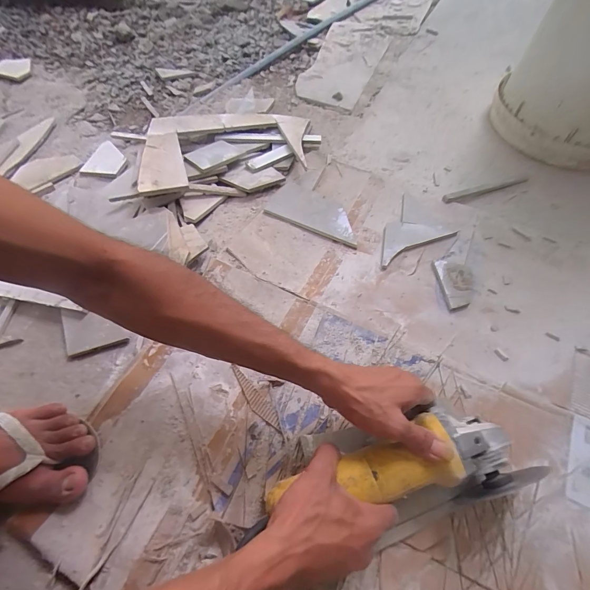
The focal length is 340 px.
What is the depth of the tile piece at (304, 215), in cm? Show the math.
Endpoints: (264, 207), (357, 245)
True size ≈ 18.9 cm
Size in the image = √((357 - 264)² + (245 - 207)²) = 100 px
Distance from the camera = focal length · true size / size in the image = 340 · 18.9 / 100 = 64.3 cm
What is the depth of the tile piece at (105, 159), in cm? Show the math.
Endpoints: (110, 140), (82, 173)
True size ≈ 9.2 cm
Size in the image = √((110 - 82)² + (173 - 140)²) = 43 px
Distance from the camera = focal length · true size / size in the image = 340 · 9.2 / 43 = 72.7 cm
